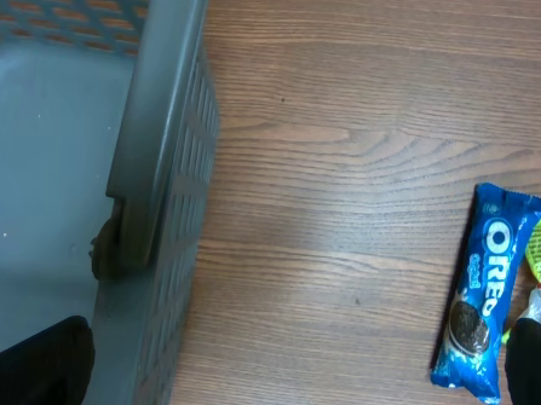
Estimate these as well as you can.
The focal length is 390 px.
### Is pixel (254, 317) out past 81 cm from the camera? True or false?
False.

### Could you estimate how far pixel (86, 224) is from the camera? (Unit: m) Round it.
0.39 m.

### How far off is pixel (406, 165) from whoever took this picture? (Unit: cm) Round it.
39 cm.

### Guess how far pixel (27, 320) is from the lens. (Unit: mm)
392 mm.

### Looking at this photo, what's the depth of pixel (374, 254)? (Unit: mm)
385 mm.

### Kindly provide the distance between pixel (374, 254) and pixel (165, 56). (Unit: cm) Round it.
31 cm.

